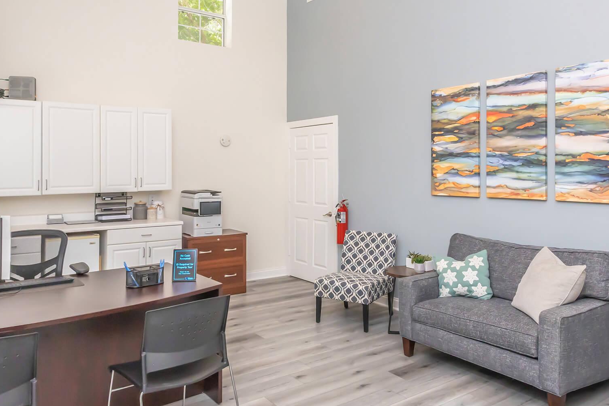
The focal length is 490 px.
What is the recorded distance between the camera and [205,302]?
2466 mm

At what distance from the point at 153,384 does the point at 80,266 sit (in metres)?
1.30

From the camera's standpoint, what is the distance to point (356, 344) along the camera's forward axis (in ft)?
13.9

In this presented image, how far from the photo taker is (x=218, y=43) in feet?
20.9

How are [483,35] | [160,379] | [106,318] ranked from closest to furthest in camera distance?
[160,379] → [106,318] → [483,35]

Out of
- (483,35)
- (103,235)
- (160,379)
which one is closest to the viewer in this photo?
(160,379)

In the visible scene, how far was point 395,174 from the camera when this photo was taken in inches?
205

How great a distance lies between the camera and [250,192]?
6.59 meters

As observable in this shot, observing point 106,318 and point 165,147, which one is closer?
point 106,318

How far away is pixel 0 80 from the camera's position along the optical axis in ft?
16.0

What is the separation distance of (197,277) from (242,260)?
2.56m

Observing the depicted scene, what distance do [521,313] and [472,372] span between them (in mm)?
612

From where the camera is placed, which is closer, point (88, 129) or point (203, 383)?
point (203, 383)

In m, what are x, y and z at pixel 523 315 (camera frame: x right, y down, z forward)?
(1.47, 0.75, 3.31)

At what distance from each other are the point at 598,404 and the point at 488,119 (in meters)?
2.27

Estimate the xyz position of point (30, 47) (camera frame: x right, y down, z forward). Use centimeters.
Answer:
(-280, -160, 504)

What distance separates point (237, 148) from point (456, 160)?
302cm

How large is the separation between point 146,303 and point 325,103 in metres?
4.04

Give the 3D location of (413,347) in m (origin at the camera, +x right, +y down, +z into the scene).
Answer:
(0.87, 1.15, 4.00)

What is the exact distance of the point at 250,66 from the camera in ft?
21.4

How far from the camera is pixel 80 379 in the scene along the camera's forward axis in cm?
282

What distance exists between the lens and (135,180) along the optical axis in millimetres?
5375

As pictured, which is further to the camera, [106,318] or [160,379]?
[106,318]
